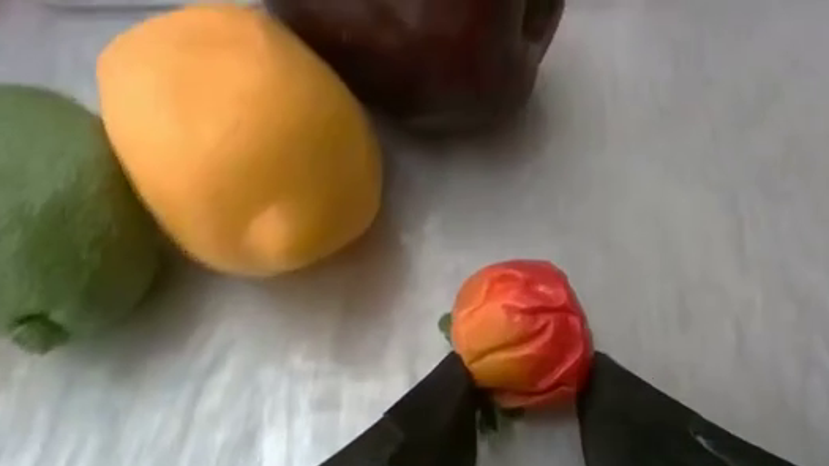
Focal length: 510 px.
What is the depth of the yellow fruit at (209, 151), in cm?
9.8
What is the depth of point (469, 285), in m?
0.105
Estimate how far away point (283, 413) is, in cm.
11.4
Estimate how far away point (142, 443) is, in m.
0.112
